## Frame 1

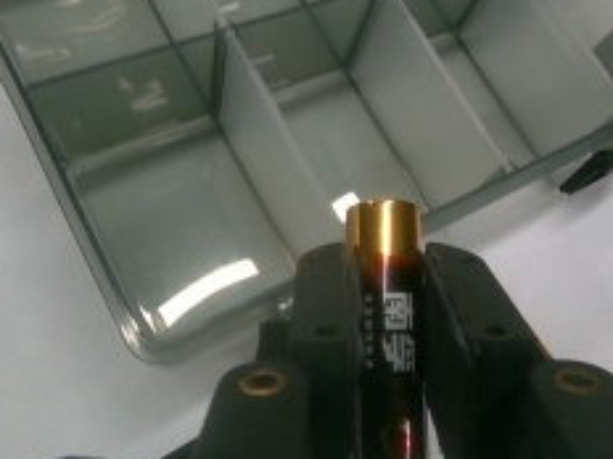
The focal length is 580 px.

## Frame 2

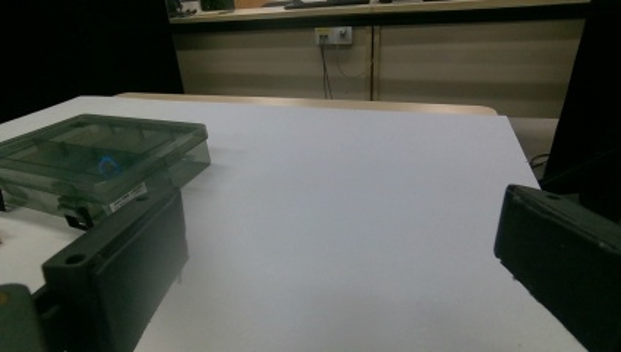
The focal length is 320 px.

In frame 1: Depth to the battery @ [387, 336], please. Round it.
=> Roughly 9 centimetres from the viewpoint.
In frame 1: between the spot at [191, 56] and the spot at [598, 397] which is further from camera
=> The spot at [191, 56] is further.
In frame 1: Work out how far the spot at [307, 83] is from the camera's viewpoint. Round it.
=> The camera is 19 centimetres from the spot at [307, 83].
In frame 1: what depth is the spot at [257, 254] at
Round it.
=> Roughly 17 centimetres from the viewpoint.
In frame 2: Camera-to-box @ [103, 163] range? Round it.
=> 29 centimetres or so.
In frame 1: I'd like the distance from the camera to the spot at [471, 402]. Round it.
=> Estimated at 7 centimetres.
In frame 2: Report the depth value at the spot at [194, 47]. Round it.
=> It's about 169 centimetres away.
